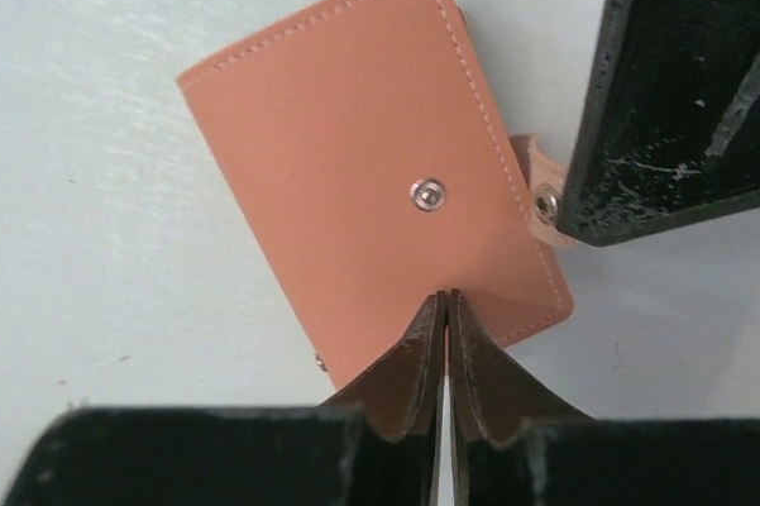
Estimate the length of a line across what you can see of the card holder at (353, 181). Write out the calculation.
Real span ≈ 6.7 cm
Edge pixels: (260, 244), (505, 130)
Span in pixels = sqrt((505 - 260)^2 + (244 - 130)^2) = 270 px
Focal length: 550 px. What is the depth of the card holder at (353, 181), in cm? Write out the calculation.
Depth = focal length * real span / span in pixels = 550 * 6.7 / 270 = 13.6 cm
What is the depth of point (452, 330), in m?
0.119
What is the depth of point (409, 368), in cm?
9.4
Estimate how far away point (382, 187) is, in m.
0.134
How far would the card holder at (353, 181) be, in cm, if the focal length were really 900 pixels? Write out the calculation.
Depth = focal length * real span / span in pixels = 900 * 6.7 / 270 = 22.3 cm
